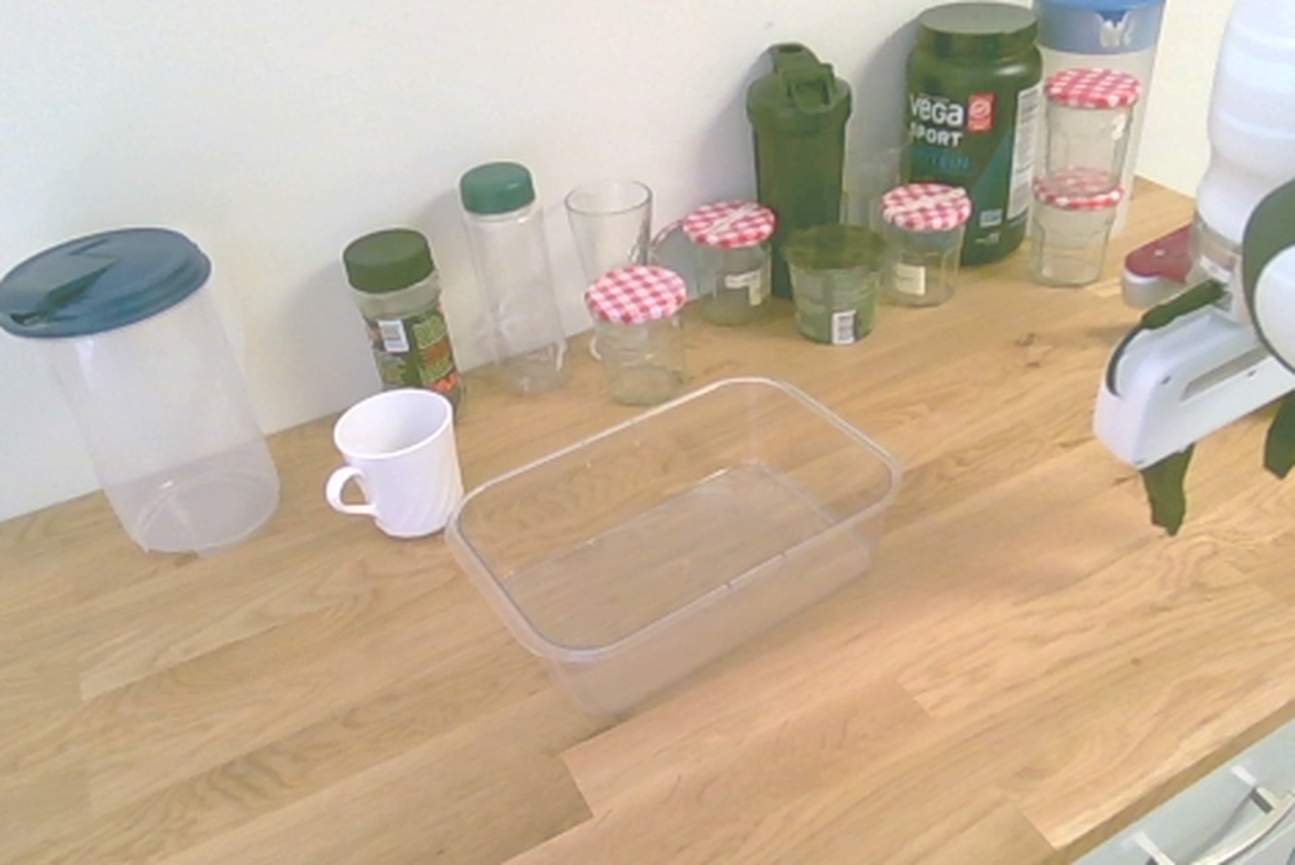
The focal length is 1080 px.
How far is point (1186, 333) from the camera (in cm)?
54.1
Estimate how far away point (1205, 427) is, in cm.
57.9
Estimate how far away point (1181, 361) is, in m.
0.54
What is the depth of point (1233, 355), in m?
0.55
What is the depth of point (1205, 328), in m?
0.54
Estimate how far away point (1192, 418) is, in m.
0.57
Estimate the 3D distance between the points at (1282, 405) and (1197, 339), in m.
0.15
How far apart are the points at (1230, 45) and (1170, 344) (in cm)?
14.2
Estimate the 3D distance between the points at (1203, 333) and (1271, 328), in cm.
13.1
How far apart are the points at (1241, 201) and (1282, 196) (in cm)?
10.7
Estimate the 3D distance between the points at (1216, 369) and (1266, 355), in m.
0.03
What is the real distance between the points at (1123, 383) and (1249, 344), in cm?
6.9
